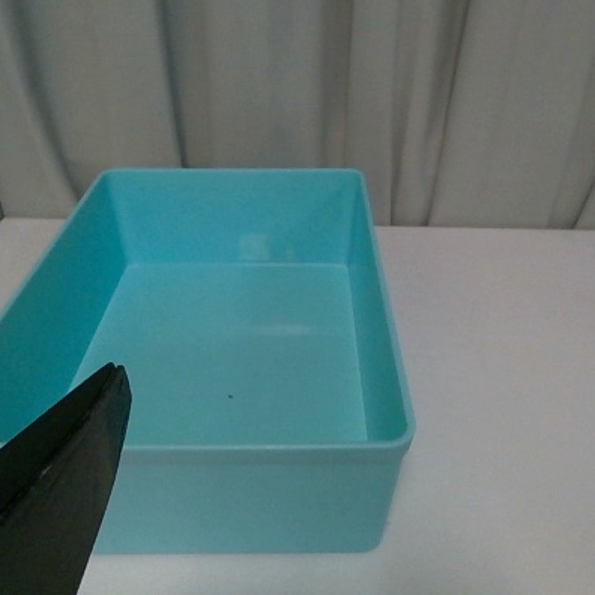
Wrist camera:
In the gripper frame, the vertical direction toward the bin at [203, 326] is down.
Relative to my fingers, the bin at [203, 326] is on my left.
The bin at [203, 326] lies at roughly 50 cm from the camera.
